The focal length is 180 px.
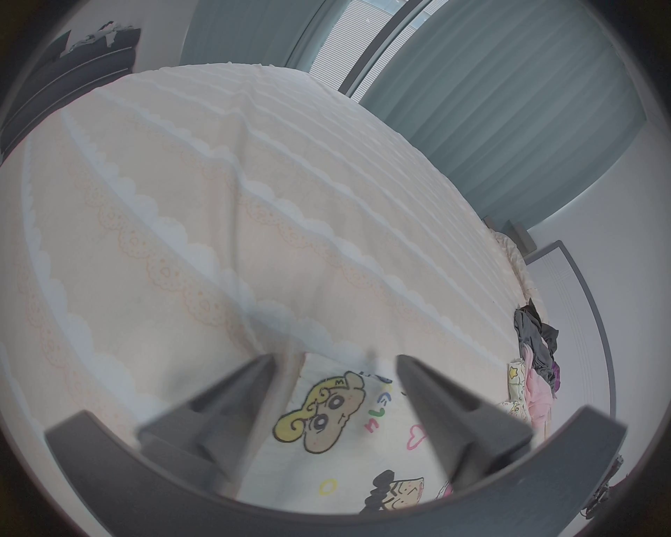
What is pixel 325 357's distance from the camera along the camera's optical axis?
3.88 inches

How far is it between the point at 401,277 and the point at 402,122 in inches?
49.28

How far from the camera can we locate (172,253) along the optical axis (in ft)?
0.262

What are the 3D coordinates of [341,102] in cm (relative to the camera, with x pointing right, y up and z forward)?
(2.6, 60.1, 51.6)

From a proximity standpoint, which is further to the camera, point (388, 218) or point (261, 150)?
point (388, 218)

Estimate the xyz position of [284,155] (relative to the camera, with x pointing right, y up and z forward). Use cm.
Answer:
(-5.5, 12.2, 17.4)

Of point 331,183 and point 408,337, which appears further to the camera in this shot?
point 331,183

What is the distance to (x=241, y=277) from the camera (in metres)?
0.097

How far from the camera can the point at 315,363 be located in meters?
0.095

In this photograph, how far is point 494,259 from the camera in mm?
571

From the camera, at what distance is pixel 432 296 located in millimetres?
193

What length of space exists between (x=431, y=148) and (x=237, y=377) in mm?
1426

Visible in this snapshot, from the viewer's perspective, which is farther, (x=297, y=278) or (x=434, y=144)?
(x=434, y=144)

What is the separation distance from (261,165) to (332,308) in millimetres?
142

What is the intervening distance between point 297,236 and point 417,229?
19.8 centimetres

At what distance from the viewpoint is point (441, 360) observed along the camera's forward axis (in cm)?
15.3

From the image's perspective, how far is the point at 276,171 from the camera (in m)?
0.155

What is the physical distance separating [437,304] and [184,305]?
22.7cm

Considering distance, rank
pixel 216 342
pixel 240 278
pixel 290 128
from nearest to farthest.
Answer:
pixel 216 342 < pixel 240 278 < pixel 290 128

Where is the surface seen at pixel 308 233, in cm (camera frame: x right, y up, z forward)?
(-2.0, 2.7, 14.0)

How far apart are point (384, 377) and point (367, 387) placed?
1.7 centimetres

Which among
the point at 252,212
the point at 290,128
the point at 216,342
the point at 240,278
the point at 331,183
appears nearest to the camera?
the point at 216,342

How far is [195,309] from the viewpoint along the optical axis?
0.248ft
